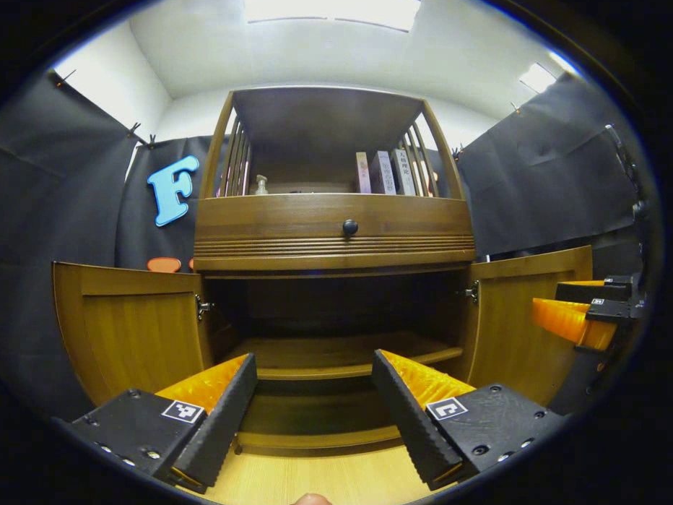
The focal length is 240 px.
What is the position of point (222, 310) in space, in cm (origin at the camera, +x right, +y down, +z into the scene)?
(-25.1, 14.7, 45.4)

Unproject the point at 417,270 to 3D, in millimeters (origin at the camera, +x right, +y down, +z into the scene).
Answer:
(146, 36, 395)

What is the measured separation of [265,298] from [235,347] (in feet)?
0.72

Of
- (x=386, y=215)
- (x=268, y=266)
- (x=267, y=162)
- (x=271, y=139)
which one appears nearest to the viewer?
(x=268, y=266)

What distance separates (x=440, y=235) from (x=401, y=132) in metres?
0.49

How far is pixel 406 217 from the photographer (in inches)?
15.92

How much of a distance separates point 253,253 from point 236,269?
0.04 metres

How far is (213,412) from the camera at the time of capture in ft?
0.20

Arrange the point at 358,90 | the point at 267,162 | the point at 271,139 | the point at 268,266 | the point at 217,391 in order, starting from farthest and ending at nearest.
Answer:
the point at 267,162 > the point at 271,139 > the point at 358,90 > the point at 268,266 > the point at 217,391

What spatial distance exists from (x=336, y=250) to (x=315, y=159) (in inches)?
22.92

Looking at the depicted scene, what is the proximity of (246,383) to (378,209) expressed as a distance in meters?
0.36

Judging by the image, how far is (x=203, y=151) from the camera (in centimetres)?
80.7

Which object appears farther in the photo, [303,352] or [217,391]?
[303,352]

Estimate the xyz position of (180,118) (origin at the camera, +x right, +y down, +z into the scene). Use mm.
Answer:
(-949, -958, 954)

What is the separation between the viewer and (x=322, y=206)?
1.268ft

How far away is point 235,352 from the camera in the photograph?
45.5 cm

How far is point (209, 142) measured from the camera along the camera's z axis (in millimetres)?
825

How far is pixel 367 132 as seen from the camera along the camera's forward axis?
664mm

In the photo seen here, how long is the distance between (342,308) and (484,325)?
1.495 ft

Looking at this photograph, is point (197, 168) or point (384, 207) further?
point (197, 168)

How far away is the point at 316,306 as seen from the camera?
0.70 meters

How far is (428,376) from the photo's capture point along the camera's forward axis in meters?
0.10

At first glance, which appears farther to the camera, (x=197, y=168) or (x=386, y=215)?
(x=197, y=168)
